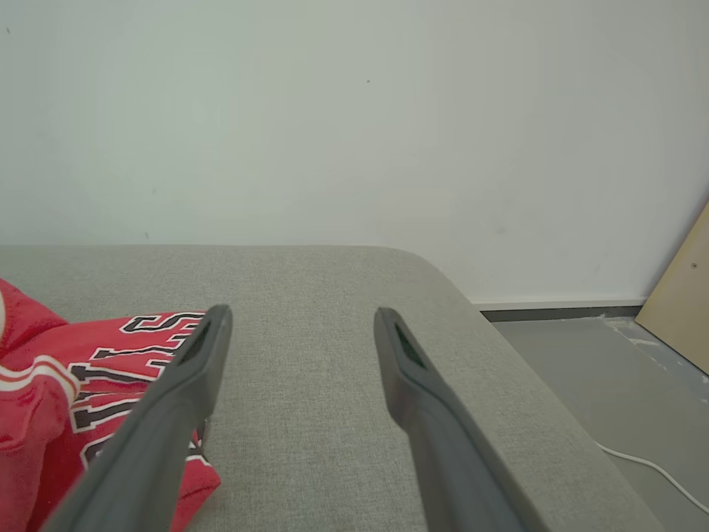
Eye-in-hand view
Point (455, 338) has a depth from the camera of 36.9 centimeters.
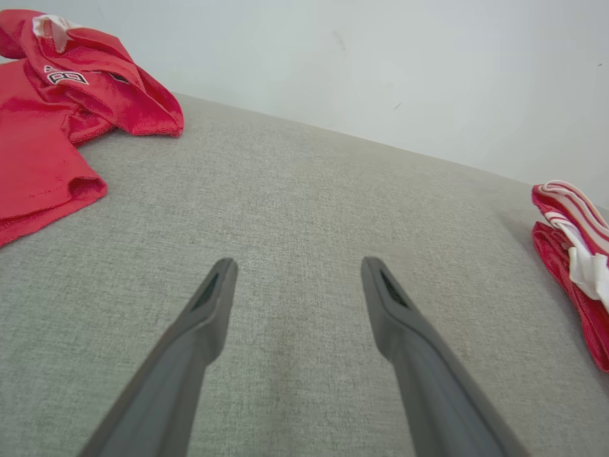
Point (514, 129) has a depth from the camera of 67.1 centimeters.
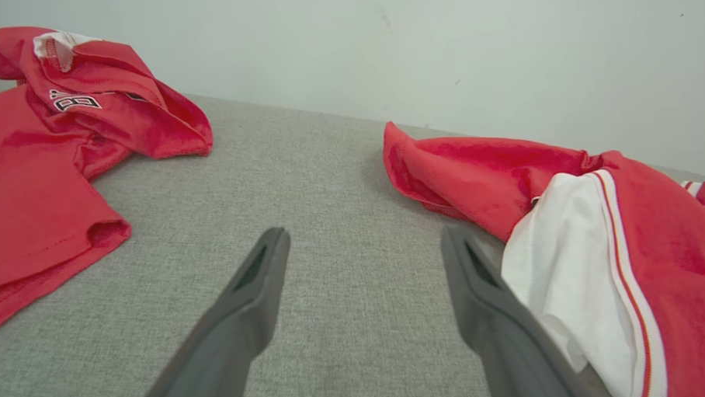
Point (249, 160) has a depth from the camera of 28.3 centimeters.
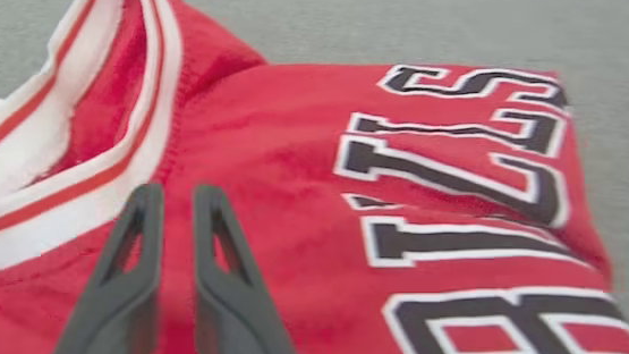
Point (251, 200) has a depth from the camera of 15.4 centimeters.
